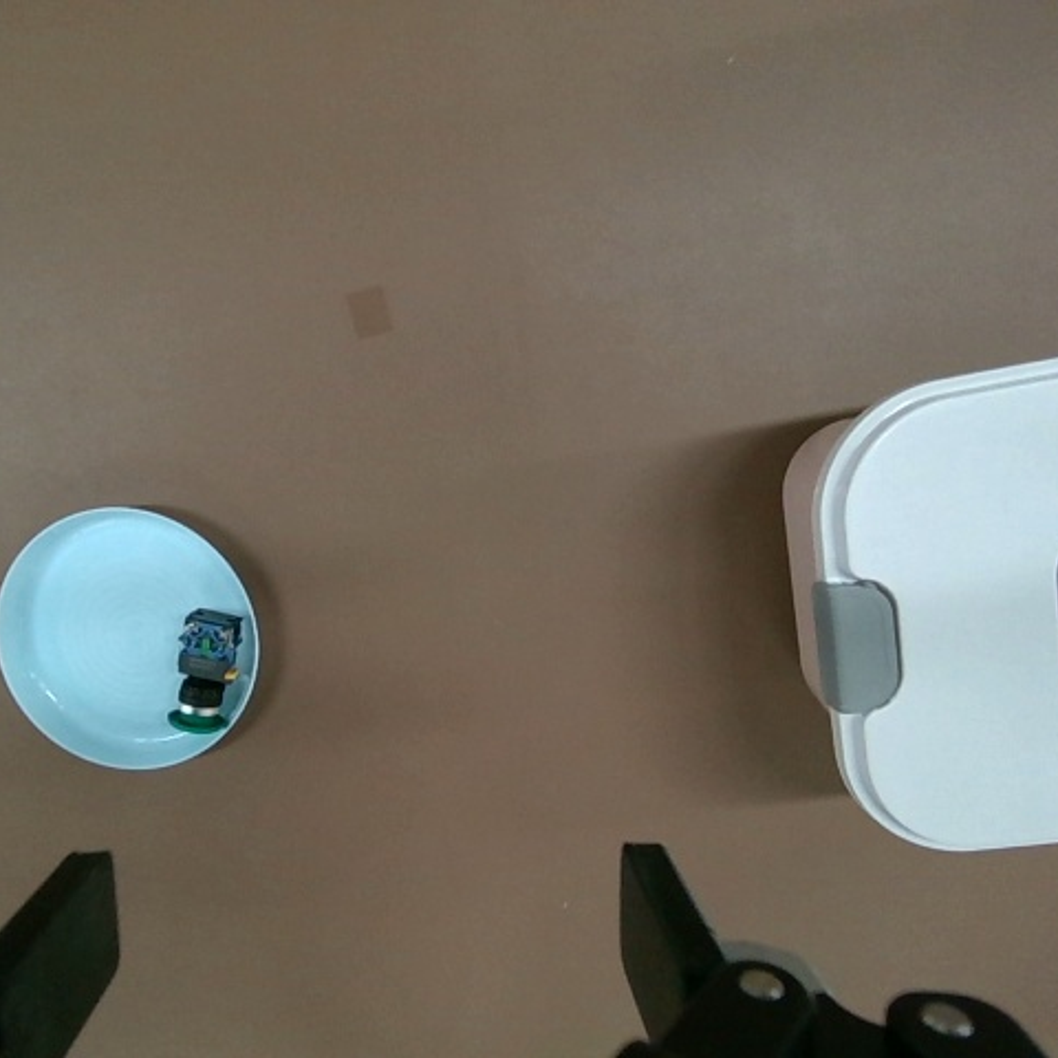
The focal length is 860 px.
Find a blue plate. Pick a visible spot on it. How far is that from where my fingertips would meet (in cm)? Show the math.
Where the fingertips would meet: pixel (374, 861), depth ≈ 16.4 cm
Blue plate: pixel (80, 640), depth ≈ 60.0 cm
Forward = object depth − fingertip depth = 60.0 − 16.4 = 43.6 cm
Right of the fingertips ≈ -23.4 cm
Down from the fingertips ≈ 0.9 cm
Straight-line distance = √(forward² + right² + down²) = √(43.6² + (-23.4)² + 0.9²) = 49.5 cm
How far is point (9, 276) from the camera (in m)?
0.564
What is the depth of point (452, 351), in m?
0.551
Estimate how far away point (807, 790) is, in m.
0.580
